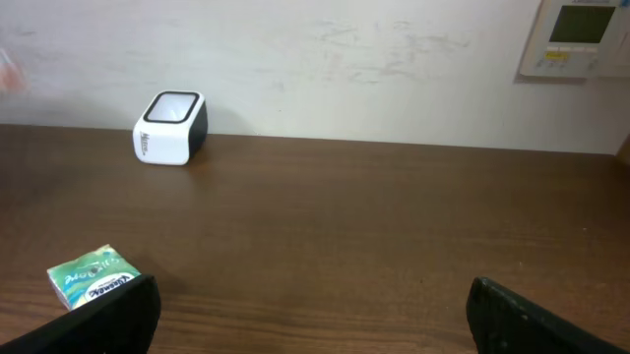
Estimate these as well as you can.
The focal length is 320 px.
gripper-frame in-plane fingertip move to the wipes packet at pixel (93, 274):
left: 19 cm, then down: 12 cm
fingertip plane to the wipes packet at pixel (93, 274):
14 cm
